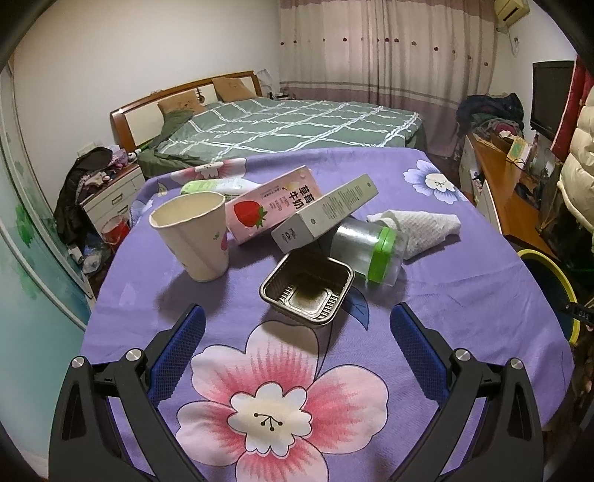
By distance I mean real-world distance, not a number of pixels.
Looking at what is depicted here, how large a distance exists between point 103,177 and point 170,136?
0.640m

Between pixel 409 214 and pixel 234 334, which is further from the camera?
pixel 409 214

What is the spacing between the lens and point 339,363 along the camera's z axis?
6.60 inches

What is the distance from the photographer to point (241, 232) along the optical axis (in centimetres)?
24.8

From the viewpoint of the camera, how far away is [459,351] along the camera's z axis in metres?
0.061

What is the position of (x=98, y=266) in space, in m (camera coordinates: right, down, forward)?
(-1.525, 0.177, 1.284)

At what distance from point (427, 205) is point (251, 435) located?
0.375 metres

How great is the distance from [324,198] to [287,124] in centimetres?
142.8

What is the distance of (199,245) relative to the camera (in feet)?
0.680

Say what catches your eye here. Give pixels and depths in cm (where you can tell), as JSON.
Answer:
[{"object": "green-quilted bed", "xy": [297, 122], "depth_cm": 142.8}, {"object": "green lid", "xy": [382, 255], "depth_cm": 19.4}, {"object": "nightstand", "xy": [111, 193], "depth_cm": 129.8}, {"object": "purple flowered tablecloth", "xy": [464, 297], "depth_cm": 19.4}, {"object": "dark plastic tray", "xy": [308, 289], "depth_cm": 22.6}, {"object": "bin", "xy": [568, 297]}]

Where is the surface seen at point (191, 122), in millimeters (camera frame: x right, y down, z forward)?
(-889, -1043, 1611)

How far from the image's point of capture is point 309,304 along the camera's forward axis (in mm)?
213

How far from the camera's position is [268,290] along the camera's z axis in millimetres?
204

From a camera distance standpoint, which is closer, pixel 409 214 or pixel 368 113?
pixel 409 214

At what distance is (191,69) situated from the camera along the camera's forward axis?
1.732 meters

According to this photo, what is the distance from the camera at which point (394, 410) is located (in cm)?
12.9

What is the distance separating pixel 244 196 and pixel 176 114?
2003mm

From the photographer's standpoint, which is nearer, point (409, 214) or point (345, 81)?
point (409, 214)
